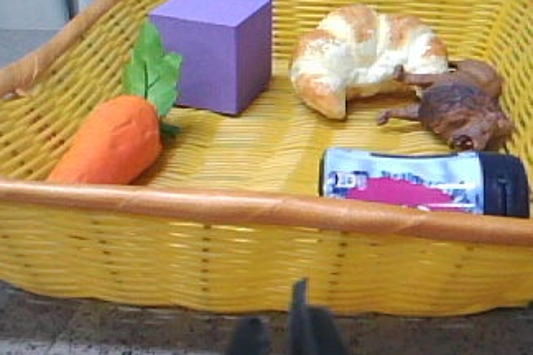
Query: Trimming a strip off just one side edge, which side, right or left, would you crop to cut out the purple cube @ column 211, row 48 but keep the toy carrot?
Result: right
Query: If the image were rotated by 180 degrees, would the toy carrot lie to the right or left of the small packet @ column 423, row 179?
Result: right
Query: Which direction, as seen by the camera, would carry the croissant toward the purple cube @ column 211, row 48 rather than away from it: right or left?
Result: left
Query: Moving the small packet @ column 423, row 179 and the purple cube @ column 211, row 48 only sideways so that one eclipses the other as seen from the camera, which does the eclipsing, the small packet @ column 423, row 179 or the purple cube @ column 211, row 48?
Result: the small packet
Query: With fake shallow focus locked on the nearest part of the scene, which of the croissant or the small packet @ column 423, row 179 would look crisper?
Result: the small packet
